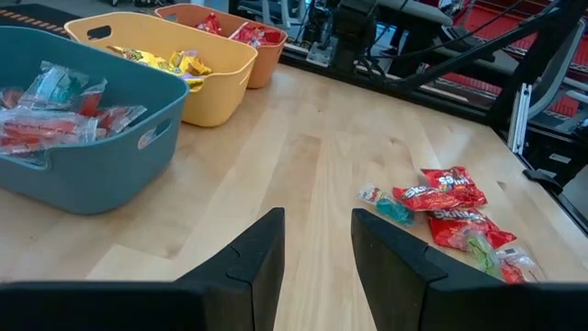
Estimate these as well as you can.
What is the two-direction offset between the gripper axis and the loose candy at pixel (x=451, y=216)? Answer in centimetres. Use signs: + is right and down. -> +16.2, +10.7
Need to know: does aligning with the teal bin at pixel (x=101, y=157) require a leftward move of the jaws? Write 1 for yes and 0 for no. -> 1
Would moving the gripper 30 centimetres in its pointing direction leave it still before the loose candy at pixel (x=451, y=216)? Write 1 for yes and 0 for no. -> 0
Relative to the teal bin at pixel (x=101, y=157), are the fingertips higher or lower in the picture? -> lower
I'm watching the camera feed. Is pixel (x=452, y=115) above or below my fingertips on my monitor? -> above
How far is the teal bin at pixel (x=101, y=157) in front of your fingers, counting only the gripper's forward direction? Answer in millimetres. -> 92
